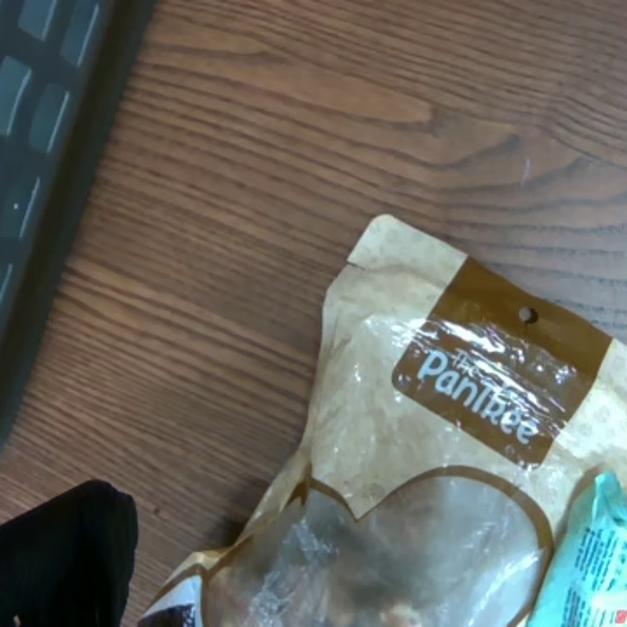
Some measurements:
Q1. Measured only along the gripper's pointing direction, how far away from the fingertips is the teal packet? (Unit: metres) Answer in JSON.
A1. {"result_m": 0.070}

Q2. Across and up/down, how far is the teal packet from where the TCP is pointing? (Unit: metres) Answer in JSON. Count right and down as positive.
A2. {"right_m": 0.078, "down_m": 0.107}

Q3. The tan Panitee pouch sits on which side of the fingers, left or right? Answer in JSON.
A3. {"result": "right"}

